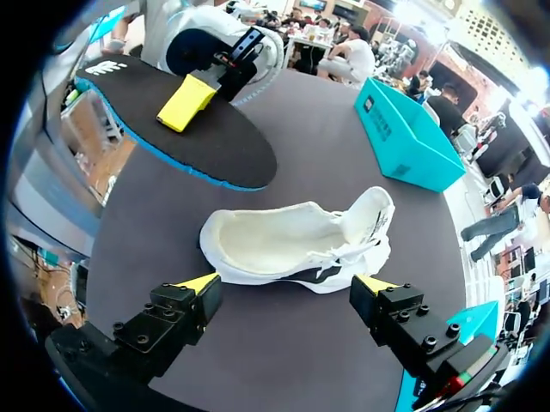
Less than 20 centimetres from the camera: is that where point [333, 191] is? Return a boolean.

False

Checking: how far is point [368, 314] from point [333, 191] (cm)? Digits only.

29.9

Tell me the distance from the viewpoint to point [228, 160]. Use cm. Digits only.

11.2

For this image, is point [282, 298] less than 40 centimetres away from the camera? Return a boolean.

True

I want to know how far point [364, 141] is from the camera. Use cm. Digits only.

47.4

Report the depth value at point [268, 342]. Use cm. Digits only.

21.4

